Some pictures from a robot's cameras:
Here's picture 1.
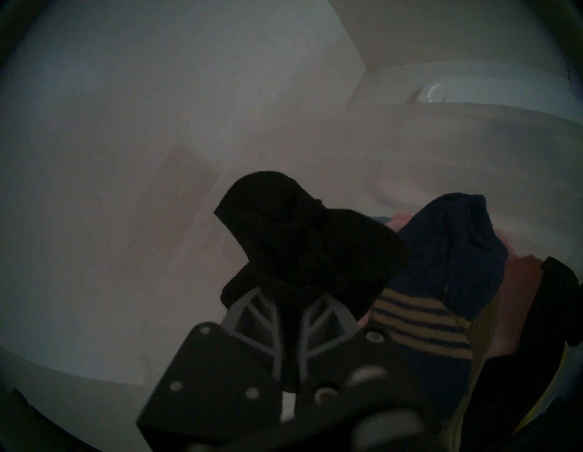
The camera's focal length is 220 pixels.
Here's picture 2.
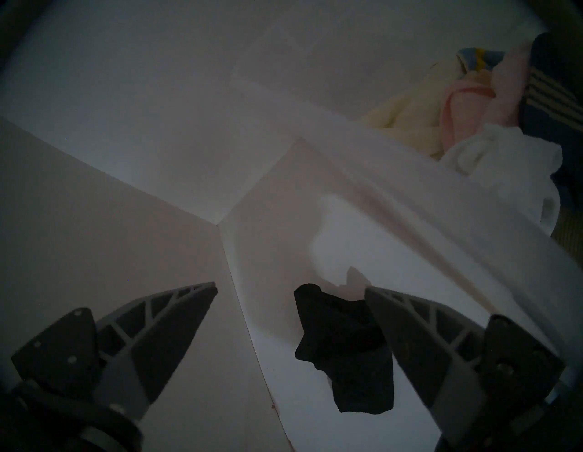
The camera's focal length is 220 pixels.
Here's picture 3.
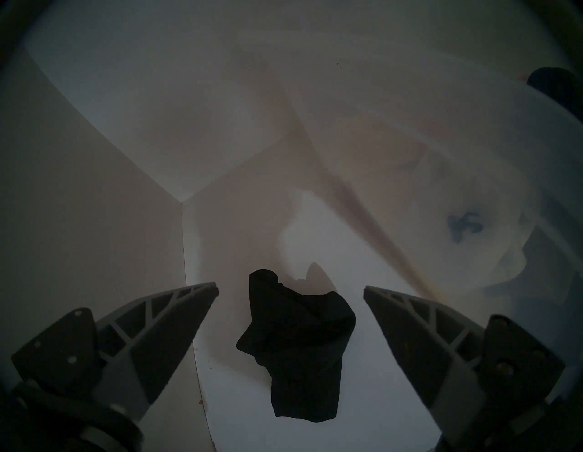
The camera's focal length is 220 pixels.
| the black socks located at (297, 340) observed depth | 21.2 cm |
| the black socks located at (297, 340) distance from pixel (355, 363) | 6.2 cm |
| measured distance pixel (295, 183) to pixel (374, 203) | 13.8 cm |
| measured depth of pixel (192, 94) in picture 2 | 32.2 cm |
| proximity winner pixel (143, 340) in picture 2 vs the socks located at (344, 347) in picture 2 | pixel (143, 340) in picture 2 |
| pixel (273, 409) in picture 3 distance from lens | 21.2 cm |
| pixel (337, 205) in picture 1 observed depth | 42.2 cm |
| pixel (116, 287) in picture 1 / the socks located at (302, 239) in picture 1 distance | 38.7 cm |
